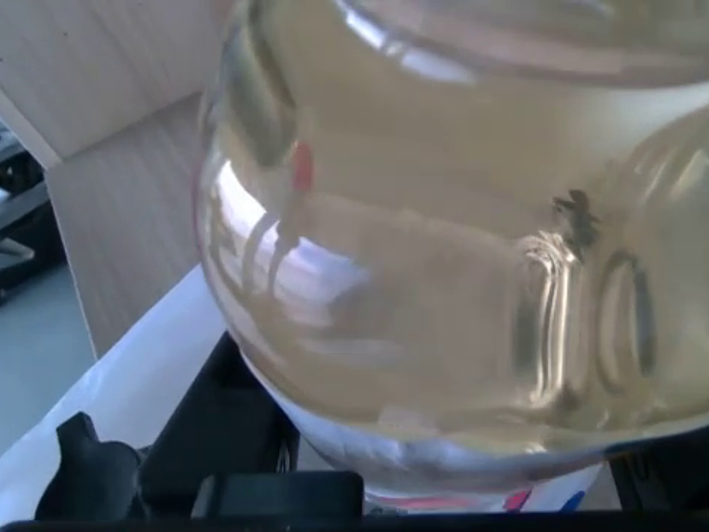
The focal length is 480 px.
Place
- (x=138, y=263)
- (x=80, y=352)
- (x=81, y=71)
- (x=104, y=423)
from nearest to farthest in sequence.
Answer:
(x=104, y=423), (x=138, y=263), (x=81, y=71), (x=80, y=352)

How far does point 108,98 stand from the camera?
0.556 meters

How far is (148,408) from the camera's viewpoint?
246mm

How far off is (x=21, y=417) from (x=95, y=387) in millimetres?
1125

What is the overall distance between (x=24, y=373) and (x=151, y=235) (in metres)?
1.047

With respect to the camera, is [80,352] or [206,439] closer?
[206,439]

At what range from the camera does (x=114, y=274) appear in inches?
15.63

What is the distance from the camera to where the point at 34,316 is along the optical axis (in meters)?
1.337

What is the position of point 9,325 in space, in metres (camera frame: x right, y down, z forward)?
(-0.901, 0.157, 1.332)

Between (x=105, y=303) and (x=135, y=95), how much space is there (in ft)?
0.985

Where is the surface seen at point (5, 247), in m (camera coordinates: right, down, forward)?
(-0.870, -0.046, 1.270)

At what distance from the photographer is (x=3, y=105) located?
0.514 m

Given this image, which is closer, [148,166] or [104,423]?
[104,423]

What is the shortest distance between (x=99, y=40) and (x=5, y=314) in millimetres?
1136

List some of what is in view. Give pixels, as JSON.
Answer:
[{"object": "bottle", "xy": [514, 251]}]

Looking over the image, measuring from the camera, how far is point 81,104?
21.52 inches

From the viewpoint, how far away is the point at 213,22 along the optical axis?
0.560 m

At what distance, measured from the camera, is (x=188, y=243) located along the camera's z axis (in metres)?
0.400
